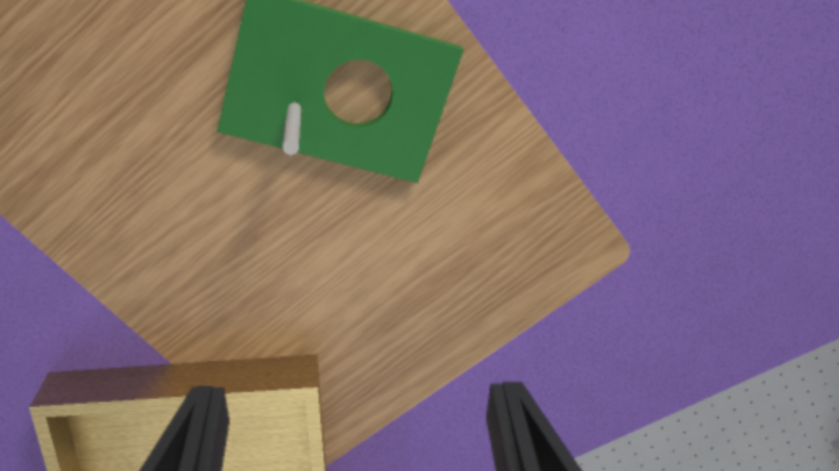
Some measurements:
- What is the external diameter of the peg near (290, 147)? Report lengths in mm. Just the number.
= 8
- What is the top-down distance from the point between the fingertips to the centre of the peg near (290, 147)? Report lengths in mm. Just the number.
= 29
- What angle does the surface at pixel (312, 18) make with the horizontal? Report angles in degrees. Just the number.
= 0
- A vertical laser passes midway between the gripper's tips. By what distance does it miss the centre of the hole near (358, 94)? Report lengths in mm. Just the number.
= 20
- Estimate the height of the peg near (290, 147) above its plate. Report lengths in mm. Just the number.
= 70
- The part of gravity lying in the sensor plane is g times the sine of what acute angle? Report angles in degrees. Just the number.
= 26
